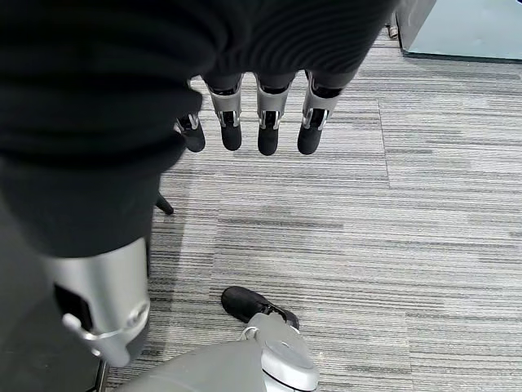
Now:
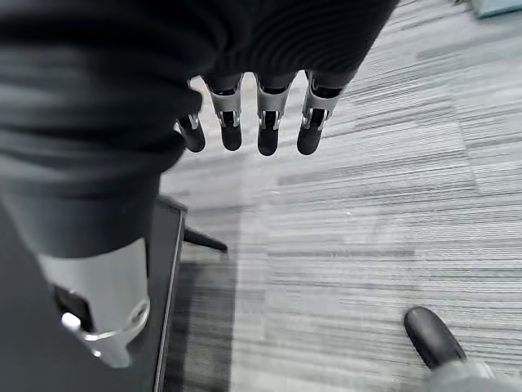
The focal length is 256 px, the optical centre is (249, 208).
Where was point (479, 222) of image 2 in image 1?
[387, 207]
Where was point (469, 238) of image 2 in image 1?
[381, 219]
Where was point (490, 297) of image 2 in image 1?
[391, 262]
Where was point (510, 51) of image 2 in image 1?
[421, 86]
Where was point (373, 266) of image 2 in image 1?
[311, 235]
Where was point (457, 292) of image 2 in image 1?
[370, 258]
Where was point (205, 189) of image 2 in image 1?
hidden
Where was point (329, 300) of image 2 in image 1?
[274, 263]
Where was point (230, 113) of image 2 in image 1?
on the gripper
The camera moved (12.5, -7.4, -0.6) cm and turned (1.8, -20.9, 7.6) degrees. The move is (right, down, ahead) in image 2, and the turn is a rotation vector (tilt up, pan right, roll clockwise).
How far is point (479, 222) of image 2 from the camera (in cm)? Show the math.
In image 1: (387, 207)
Lens distortion: small
Corrected for the turn = (387, 207) rotated by (-1.8, 20.9, -7.6) degrees = (544, 184)
Parallax in x = 544 - 479 = 65 px
Pixels from centre = 544 - 249 = 295 px
Depth = (focal length · move right - pixels from centre · move ahead) / parallax = (256 · 12.5 - 295 · (-0.6)) / 65 = (3200 - (-177)) / 65 = 3377 / 65 = 52.0 cm
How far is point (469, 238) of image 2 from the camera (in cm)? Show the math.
In image 1: (381, 219)
Lens distortion: small
Corrected for the turn = (381, 219) rotated by (-1.8, 20.9, -7.6) degrees = (536, 201)
Parallax in x = 536 - 469 = 67 px
Pixels from centre = 536 - 249 = 287 px
Depth = (focal length · move right - pixels from centre · move ahead) / parallax = (256 · 12.5 - 287 · (-0.6)) / 67 = (3200 - (-172.2)) / 67 = 3372.2 / 67 = 50.3 cm
